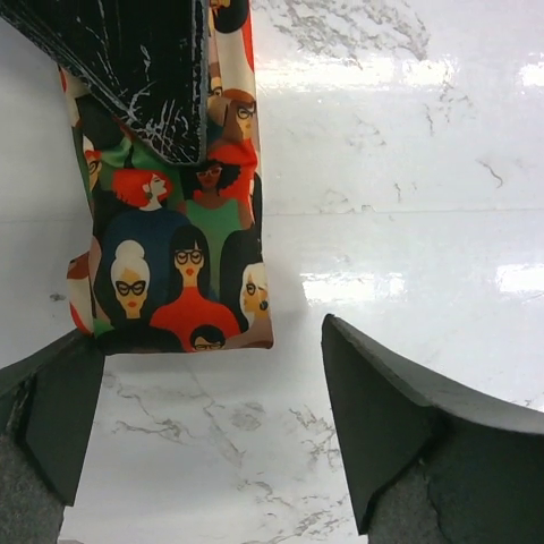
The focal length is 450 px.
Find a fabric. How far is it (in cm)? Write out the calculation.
Position in the image: (169, 278)
Endpoints: (84, 184), (259, 172)
Size in the image = √((259 − 84)² + (184 − 172)²) = 175 px
Actual size ≈ 5.2 cm
Distance from the camera = focal length × actual size / size in the image = 450 × 5.2 / 175 = 13.4 cm
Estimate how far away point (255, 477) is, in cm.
18.1
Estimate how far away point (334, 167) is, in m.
0.155
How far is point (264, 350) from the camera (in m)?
0.169
